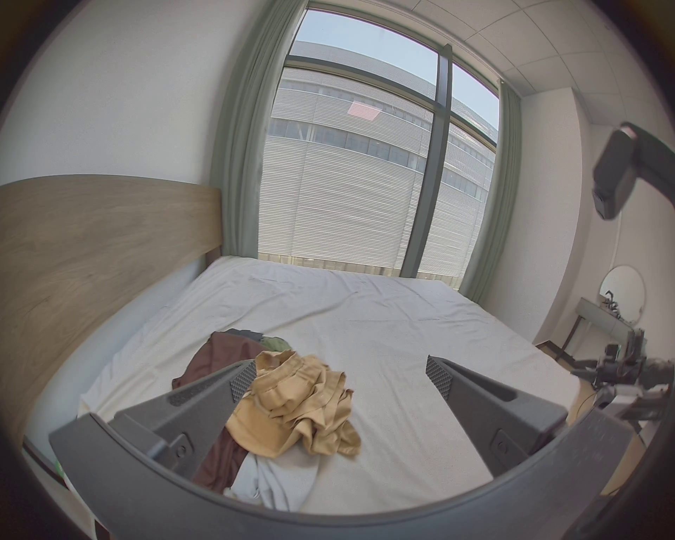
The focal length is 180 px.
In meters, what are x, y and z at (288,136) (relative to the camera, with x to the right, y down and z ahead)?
(-0.373, -1.020, 1.167)

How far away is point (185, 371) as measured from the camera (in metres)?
0.32

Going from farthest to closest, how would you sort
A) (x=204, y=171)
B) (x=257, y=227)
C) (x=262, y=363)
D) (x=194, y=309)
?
1. (x=257, y=227)
2. (x=204, y=171)
3. (x=194, y=309)
4. (x=262, y=363)

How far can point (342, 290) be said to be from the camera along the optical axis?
3.502ft

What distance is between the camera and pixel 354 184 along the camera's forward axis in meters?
1.38

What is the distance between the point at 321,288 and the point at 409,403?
72.2 cm

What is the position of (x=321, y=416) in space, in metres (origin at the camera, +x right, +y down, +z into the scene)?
(-0.029, 0.262, 0.275)

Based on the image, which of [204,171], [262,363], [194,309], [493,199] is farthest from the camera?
[493,199]

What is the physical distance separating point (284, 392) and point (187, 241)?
86.7 centimetres

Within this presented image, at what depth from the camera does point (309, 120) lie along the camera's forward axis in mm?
1151

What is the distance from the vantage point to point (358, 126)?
1.23 metres

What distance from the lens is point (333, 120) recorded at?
1.18m

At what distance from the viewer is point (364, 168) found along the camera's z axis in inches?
53.26

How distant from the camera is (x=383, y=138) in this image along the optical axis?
4.250ft

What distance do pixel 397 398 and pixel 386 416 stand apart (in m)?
0.07

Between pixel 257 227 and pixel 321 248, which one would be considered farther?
pixel 321 248

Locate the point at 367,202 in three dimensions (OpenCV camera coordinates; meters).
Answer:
(0.256, -0.572, 1.452)

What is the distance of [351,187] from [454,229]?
1.10m

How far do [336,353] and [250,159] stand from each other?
1.21 m

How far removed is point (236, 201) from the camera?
108.8 cm

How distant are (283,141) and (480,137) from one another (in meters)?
1.98

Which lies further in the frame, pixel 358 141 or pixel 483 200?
pixel 483 200

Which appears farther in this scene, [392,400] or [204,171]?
[204,171]
